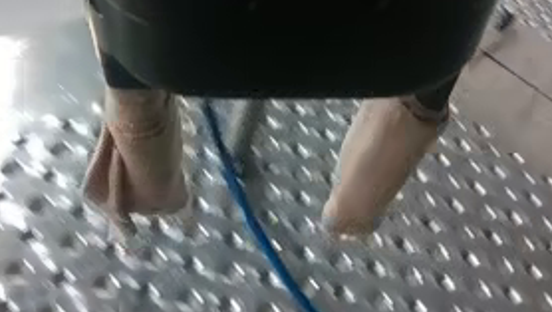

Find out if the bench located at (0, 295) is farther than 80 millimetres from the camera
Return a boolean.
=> True
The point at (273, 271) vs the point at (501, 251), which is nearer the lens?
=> point at (273, 271)
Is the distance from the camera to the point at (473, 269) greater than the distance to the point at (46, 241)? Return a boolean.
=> True
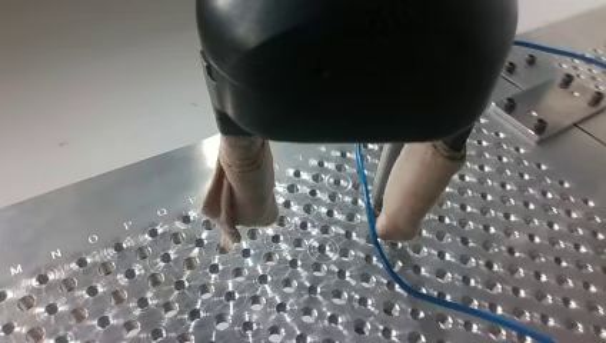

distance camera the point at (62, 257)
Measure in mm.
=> 241
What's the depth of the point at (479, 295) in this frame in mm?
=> 245
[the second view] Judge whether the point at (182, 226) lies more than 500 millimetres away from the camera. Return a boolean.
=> False
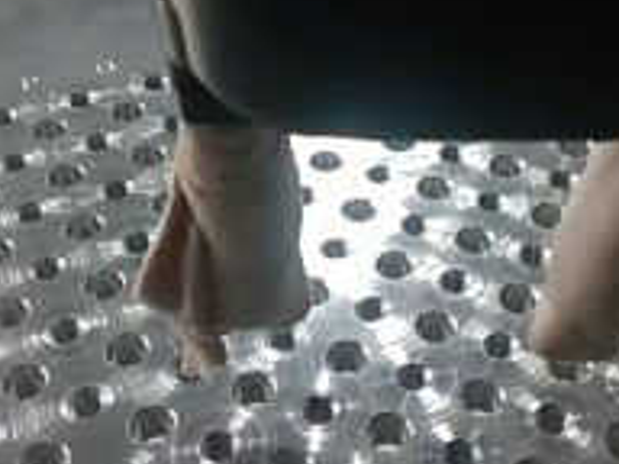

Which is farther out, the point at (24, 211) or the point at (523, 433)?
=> point at (24, 211)
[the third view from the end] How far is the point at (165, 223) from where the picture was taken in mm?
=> 224
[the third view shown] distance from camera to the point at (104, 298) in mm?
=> 216
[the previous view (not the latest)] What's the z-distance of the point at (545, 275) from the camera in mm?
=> 258
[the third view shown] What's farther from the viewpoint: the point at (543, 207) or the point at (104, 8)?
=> point at (104, 8)
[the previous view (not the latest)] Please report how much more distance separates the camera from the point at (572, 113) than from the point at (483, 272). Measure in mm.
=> 106
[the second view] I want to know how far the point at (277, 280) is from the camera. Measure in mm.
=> 242
